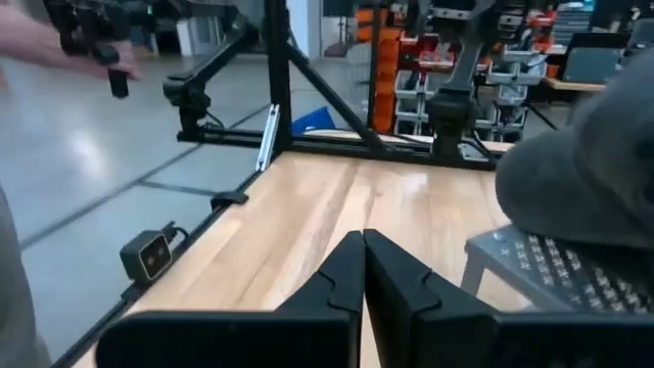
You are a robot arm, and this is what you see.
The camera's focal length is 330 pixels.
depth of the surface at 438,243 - 46 cm
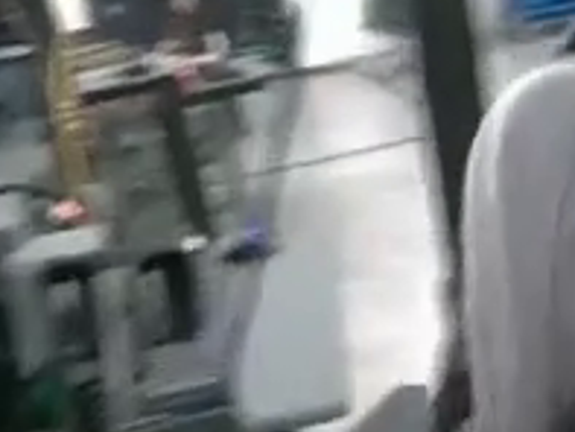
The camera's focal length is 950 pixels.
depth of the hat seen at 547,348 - 11 cm
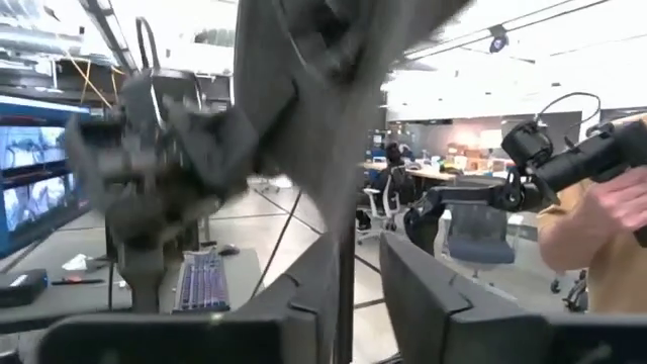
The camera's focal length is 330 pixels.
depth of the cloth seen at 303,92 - 18 cm
